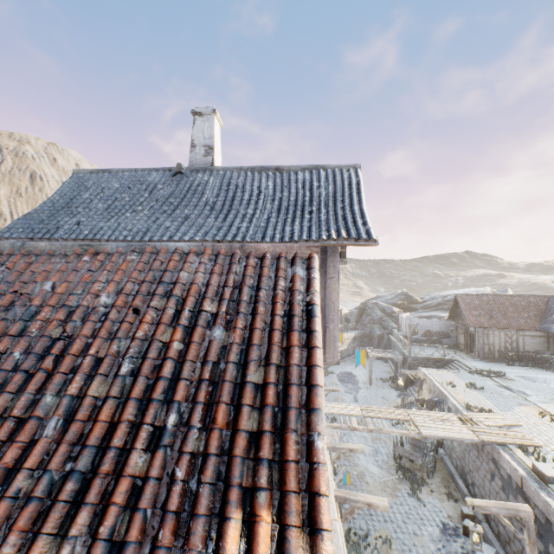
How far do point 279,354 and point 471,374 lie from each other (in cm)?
2377

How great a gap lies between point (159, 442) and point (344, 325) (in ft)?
140

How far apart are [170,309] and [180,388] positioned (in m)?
0.98

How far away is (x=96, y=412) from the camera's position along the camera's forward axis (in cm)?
257

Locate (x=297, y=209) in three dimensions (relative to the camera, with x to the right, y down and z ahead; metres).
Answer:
(0.59, -1.94, 8.00)

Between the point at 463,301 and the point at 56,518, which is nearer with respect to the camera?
the point at 56,518

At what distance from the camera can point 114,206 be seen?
854 centimetres

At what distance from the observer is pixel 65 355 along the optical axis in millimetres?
2979

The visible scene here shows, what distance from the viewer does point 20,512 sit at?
6.73ft

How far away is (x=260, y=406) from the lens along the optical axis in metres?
2.52

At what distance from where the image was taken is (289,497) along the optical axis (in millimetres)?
2033

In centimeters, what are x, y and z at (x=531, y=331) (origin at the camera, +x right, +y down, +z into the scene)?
(2259, 479, 2455)

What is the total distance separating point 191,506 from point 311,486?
90cm

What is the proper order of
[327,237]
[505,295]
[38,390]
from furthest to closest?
[505,295] → [327,237] → [38,390]

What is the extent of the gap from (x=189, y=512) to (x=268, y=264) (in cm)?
260

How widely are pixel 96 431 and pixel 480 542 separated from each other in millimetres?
10467

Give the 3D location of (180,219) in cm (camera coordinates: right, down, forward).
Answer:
(-274, -163, 786)

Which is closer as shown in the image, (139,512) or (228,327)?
(139,512)

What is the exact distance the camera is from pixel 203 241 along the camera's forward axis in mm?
6930

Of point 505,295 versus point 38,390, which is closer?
point 38,390

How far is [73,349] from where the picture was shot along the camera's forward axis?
2.96m

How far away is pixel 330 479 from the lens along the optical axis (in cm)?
835

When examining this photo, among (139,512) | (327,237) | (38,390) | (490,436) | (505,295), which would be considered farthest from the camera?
(505,295)
